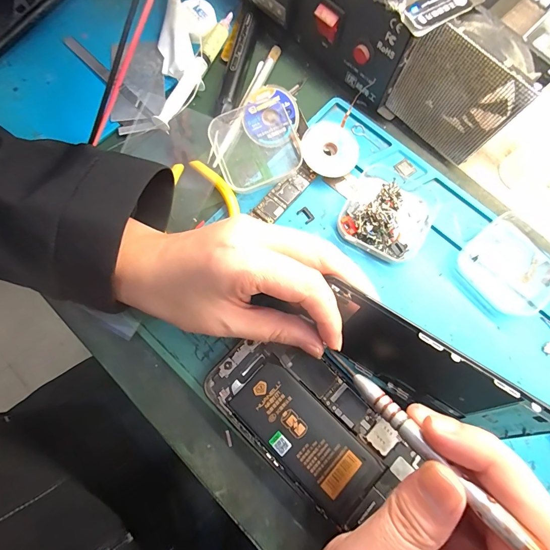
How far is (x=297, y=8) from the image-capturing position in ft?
0.805

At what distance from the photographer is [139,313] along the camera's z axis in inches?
9.24

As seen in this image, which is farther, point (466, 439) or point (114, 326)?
point (114, 326)

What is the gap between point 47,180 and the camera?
18.9 cm

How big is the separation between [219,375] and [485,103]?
0.833 feet

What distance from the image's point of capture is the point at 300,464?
0.700 ft

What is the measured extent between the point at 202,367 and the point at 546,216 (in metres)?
0.297

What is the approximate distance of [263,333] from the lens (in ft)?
0.625

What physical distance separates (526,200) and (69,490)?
39.9 cm

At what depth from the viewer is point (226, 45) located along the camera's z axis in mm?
280

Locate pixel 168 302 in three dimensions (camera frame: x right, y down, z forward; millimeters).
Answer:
(-61, 15, 187)

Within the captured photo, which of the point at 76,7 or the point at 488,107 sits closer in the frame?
the point at 488,107

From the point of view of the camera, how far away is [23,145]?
20.7 cm

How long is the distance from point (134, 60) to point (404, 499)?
0.353m

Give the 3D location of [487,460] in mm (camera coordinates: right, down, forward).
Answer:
(82, 72, 127)

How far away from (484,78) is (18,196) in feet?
0.923

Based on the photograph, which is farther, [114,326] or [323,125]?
[323,125]

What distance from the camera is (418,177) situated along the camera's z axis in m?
0.257

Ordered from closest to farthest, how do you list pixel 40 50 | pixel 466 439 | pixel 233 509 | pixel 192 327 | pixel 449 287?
pixel 466 439, pixel 192 327, pixel 233 509, pixel 449 287, pixel 40 50

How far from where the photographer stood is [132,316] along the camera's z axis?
0.766 ft

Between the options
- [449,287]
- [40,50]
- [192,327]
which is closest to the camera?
[192,327]

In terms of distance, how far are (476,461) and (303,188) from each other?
0.652 ft

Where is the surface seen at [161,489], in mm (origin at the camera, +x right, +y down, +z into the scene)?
(-116, 220, 347)
